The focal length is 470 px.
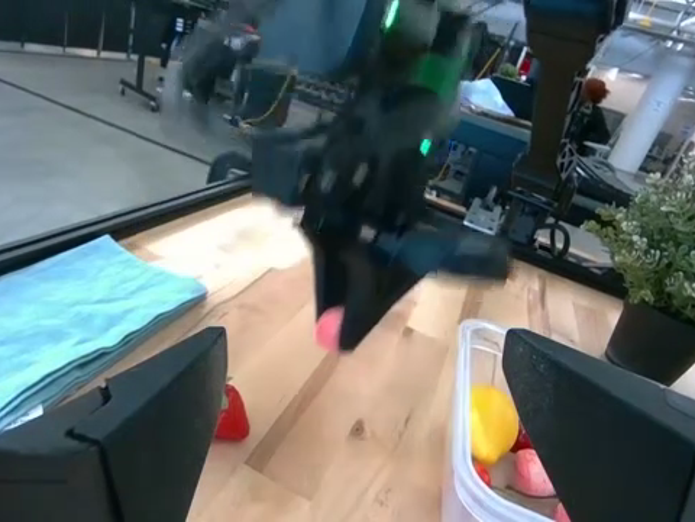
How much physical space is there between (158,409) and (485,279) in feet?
0.60

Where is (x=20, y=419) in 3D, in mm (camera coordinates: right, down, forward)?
(-174, 84, 239)

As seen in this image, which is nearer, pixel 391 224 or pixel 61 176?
pixel 391 224

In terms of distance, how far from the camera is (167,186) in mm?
2703

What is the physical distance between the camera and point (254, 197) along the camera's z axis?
0.66 m

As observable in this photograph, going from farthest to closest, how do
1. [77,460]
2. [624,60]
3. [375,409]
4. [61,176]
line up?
[624,60] → [61,176] → [375,409] → [77,460]

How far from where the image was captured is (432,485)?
29.2 centimetres

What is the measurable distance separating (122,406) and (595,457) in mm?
75

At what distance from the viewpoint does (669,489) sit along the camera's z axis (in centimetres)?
6.4

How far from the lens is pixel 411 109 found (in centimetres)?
24.7

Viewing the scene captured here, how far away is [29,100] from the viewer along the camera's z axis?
3390 mm

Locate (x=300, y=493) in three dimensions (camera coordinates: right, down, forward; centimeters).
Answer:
(-2.7, 13.1, 26.1)

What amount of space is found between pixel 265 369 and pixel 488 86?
3.908ft

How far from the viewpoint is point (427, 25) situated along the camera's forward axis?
0.722 ft

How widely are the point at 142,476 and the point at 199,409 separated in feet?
0.07

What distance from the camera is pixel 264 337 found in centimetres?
37.8

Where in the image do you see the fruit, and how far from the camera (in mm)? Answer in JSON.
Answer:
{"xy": [332, 332], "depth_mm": 305}

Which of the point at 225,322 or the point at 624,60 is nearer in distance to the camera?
the point at 225,322
